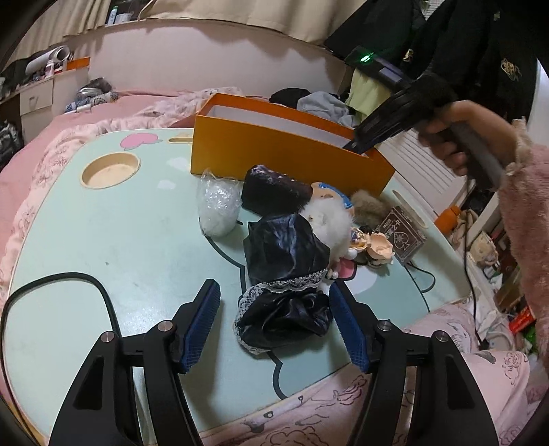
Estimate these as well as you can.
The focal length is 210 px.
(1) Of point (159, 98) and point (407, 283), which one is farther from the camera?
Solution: point (159, 98)
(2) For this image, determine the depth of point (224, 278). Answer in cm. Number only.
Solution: 14.1
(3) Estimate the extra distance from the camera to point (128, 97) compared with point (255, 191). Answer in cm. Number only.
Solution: 56.7
